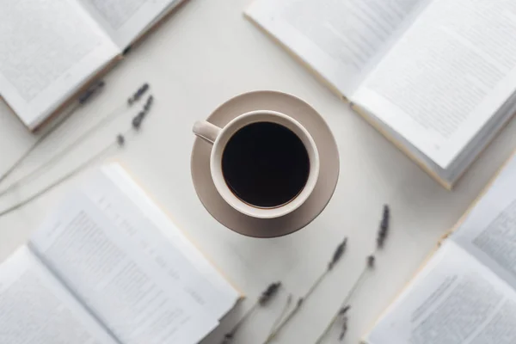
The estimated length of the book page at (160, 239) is 0.204 meters.
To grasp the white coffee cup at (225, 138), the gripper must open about 0.097 meters.
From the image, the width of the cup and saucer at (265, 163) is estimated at 0.139 meters.
